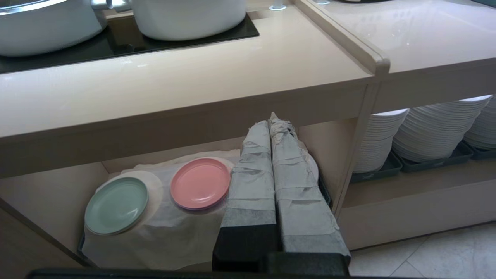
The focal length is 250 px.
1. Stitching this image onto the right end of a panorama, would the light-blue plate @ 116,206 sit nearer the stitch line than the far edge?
yes
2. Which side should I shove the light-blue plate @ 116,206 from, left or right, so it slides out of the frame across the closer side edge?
right
